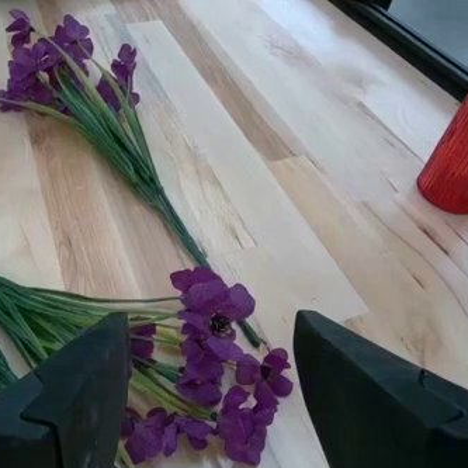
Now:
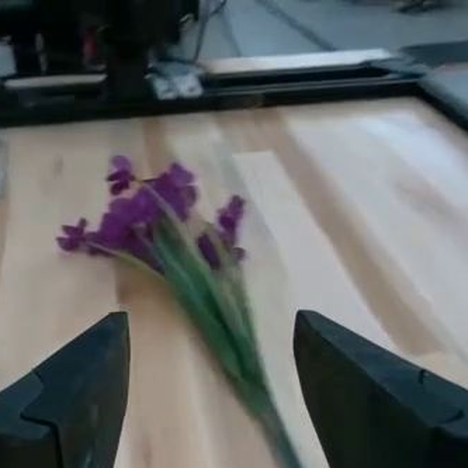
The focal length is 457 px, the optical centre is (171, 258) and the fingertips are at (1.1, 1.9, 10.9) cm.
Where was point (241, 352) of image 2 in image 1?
[138, 166]
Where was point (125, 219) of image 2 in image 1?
[29, 67]
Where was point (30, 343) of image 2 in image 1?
out of view
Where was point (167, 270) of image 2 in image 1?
[73, 109]
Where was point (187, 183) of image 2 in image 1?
[82, 36]
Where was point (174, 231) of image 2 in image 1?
[76, 77]
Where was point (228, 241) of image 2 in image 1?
[124, 86]
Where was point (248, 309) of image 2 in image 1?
[141, 135]
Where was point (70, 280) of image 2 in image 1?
out of view
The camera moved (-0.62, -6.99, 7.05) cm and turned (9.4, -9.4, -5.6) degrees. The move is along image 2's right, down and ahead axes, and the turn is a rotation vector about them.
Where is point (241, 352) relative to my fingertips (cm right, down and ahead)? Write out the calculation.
In image 1: (138, 166)
Lens distortion: small
With the camera's turn undone = (138, 166) rotated by (-9.4, 9.4, 5.6) degrees = (218, 243)
Disparity in y = 243 - 352 = -109 px
Pixels from centre = 243 - 258 = -15 px
Depth = (focal length * move down - pixels from centre * move ahead) / disparity = (457 * (-6.99) - (-15) * 7.05) / (-109) = (-3194.43 - (-105.75)) / (-109) = -3088.68 / (-109) = 28.3 cm
Right of the camera = (x - centre x) * depth / focal length = (241 - 171) * 28.3 / 457 = 4.3 cm
Down from the camera = (y - centre y) * depth / focal length = (352 - 258) * 28.3 / 457 = 5.8 cm
Offset = (right, down, depth) - fingertips = (4.3, 5.8, 28.3) - (1.1, 1.9, 10.9) = (3.2, 3.9, 17.4) cm
If I closed now, would that point be between the fingertips? no
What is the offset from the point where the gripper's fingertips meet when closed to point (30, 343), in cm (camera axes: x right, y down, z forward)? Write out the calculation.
In image 1: out of view, so can't triangulate
Depth by eye ~ 30.1 cm
Right of the camera = (x - centre x) * depth / focal length = (30 - 171) * 30.1 / 457 = -9.3 cm
Down from the camera = (y - centre y) * depth / focal length = (343 - 258) * 30.1 / 457 = 5.6 cm
Offset = (right, down, depth) - fingertips = (-9.3, 5.6, 30.1) - (1.1, 1.9, 10.9) = (-10.4, 3.7, 19.2) cm
If I closed now, would that point be between the fingertips? no
